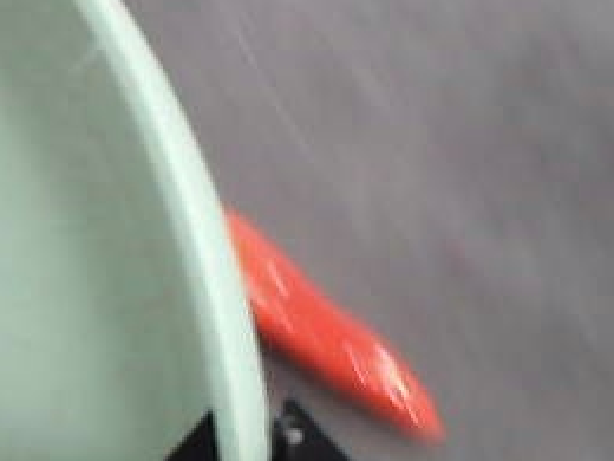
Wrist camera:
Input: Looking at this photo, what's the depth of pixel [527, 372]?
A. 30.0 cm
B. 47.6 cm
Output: B. 47.6 cm
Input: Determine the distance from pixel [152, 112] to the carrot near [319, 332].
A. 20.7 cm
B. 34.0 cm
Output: B. 34.0 cm
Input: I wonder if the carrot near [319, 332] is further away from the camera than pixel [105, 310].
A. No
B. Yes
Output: B. Yes
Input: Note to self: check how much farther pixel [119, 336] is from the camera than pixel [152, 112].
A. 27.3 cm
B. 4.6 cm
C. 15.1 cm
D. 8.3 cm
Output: B. 4.6 cm
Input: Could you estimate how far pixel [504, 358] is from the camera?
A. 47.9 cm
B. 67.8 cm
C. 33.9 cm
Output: A. 47.9 cm
